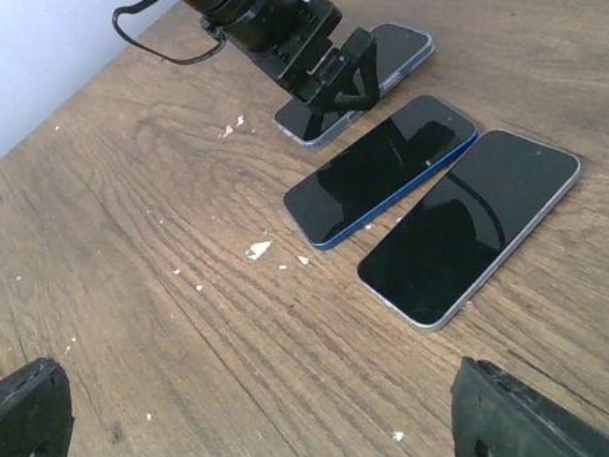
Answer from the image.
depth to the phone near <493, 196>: 338 mm
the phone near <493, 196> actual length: 148 mm
